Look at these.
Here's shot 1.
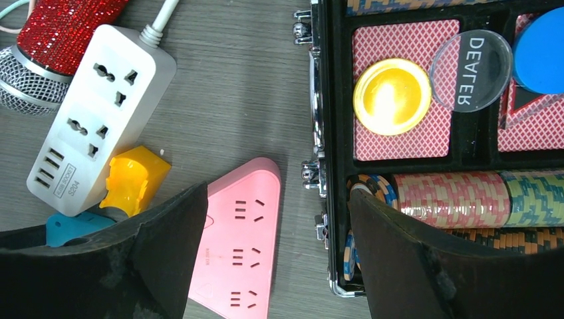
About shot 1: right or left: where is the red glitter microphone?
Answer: left
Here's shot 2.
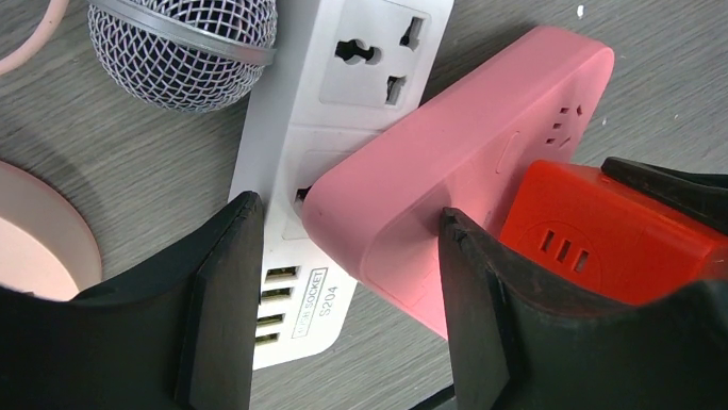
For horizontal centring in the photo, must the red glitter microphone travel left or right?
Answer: right
